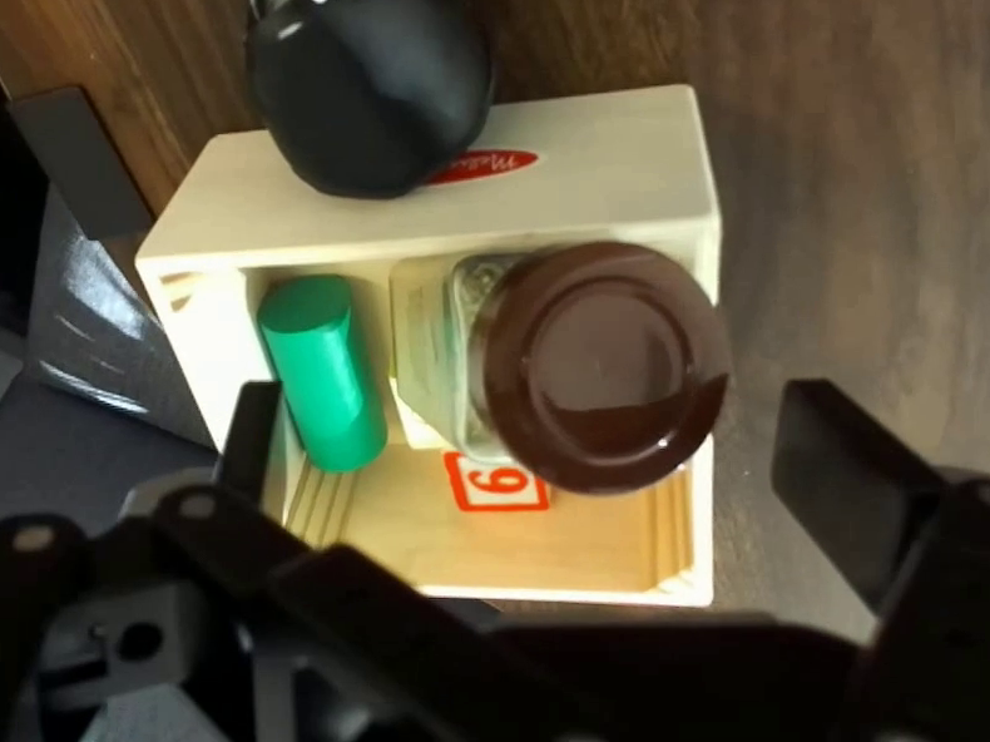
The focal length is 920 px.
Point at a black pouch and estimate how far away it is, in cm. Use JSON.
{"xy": [371, 77], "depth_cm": 19.0}
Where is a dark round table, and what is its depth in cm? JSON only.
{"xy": [909, 90], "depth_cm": 22.3}
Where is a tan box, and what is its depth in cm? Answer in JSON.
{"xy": [598, 158], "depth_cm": 21.0}
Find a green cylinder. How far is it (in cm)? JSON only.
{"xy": [323, 374], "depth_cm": 27.6}
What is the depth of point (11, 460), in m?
1.317
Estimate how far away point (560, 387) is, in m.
0.158
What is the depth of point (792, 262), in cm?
25.9
